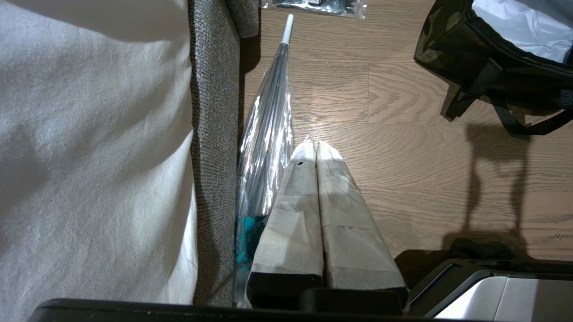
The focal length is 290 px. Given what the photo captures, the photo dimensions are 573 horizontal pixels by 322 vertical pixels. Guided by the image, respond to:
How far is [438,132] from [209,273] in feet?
1.739

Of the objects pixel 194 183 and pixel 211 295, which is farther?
pixel 211 295

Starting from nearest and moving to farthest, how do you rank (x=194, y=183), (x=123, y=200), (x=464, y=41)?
(x=123, y=200) → (x=194, y=183) → (x=464, y=41)

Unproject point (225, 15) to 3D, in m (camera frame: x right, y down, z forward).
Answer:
(-0.085, -0.199, 0.381)

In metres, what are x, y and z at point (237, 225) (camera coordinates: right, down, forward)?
(-0.095, 0.110, 0.527)

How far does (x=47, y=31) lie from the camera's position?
121 mm

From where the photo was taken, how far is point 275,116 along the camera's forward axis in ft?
1.959

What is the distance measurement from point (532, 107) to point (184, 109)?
2.248 feet

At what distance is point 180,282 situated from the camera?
0.766 feet

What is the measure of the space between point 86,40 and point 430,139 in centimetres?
61.6

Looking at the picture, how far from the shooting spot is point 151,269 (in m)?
0.194

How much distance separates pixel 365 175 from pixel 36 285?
56.2 centimetres

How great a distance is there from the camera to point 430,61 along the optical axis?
1.955ft

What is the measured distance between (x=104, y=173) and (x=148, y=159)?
44mm

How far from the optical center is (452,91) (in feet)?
2.015

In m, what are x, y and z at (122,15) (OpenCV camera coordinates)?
(-0.098, -0.089, 0.169)

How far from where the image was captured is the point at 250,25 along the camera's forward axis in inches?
18.26

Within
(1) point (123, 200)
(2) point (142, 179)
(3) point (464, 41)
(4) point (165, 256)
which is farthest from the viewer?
(3) point (464, 41)

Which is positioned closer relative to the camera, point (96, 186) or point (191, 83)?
point (96, 186)

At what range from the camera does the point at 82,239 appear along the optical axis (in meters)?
0.138

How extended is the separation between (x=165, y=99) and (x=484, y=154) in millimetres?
639

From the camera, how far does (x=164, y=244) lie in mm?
212
